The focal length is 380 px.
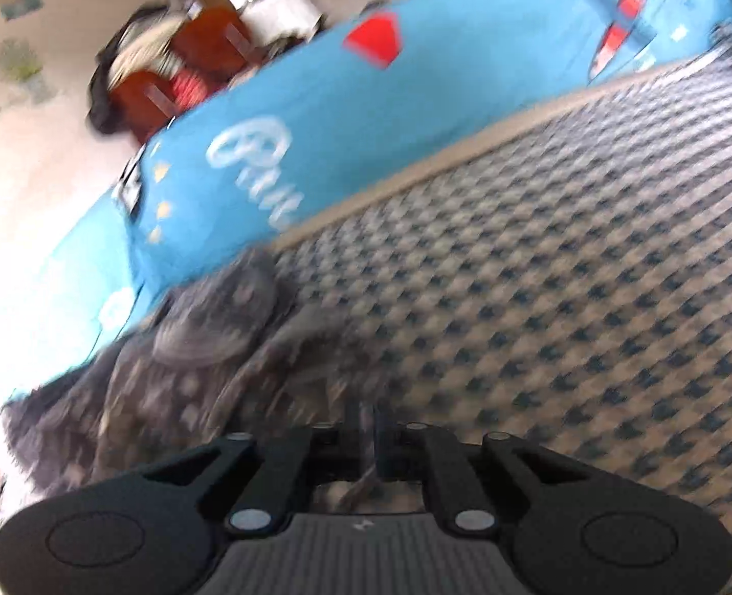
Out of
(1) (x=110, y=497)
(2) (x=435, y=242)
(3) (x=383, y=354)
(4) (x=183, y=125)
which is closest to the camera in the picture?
(1) (x=110, y=497)

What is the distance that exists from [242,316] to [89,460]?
0.18 meters

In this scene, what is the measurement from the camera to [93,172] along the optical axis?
1.34 meters

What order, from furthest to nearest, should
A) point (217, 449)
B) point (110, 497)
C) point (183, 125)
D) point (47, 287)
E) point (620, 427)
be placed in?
point (47, 287) → point (183, 125) → point (620, 427) → point (217, 449) → point (110, 497)

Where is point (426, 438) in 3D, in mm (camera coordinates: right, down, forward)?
(15, 35, 90)

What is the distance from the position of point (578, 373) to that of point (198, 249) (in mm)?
410

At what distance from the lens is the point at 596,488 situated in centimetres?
5.6

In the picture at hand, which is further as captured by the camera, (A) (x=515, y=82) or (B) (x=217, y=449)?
(A) (x=515, y=82)

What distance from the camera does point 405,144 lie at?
1.245ft

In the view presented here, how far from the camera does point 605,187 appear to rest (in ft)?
0.84

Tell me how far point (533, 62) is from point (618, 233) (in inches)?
9.35

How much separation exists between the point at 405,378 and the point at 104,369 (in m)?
0.26

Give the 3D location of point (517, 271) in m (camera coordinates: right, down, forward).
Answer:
(0.107, -0.019, 0.255)

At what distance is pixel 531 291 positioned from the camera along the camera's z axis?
241 millimetres

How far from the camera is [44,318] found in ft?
1.53

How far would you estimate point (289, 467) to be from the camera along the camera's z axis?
73mm

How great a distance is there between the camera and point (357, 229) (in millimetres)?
366

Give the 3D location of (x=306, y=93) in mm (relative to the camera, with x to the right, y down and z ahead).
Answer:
(-61, -213, 356)

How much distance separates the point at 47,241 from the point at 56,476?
1.35 meters

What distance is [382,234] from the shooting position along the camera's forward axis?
13.53 inches

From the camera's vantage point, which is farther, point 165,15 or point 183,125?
point 165,15

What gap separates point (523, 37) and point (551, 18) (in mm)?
51

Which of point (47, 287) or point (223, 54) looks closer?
point (47, 287)
